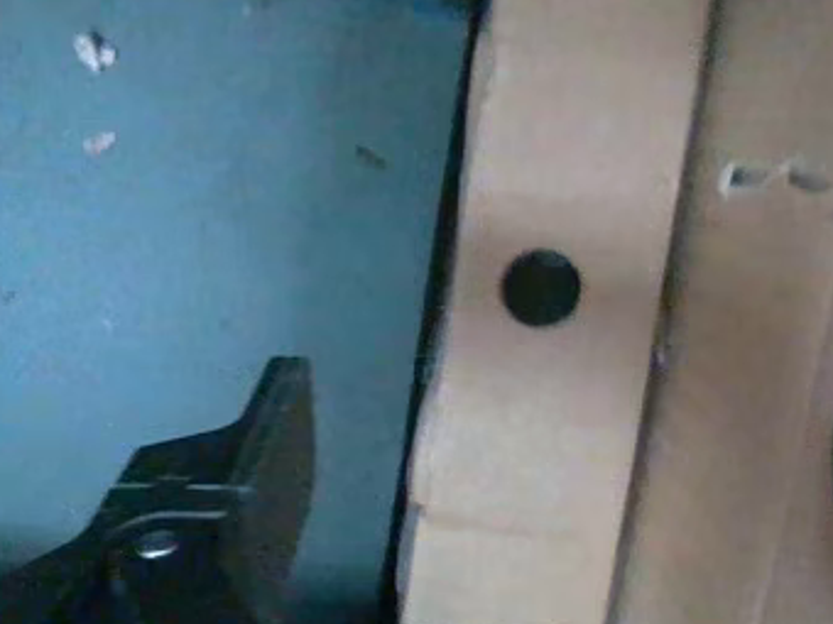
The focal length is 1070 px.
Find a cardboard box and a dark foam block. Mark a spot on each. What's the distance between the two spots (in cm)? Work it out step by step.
Cardboard box: pixel (564, 370), depth ≈ 24.9 cm
Dark foam block: pixel (111, 245), depth ≈ 27.8 cm
Offset across the image ≈ 12.1 cm
Depth offset = 27.8 − 24.9 = 2.9 cm
Straight-line distance = √(offset across the image² + depth offset²) = √(12.1² + 2.9²) = 12.4 cm
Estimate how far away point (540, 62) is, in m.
0.232
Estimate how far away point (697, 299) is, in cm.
23.2
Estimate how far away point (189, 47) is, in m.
0.269
